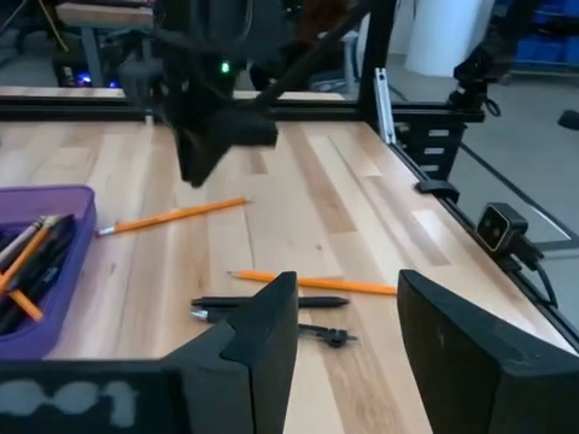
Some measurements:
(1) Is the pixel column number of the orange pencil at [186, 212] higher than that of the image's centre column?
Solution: No.
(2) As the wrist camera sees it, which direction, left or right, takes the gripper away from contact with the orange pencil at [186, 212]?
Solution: Right.
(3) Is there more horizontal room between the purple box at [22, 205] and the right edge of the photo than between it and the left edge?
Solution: Yes.
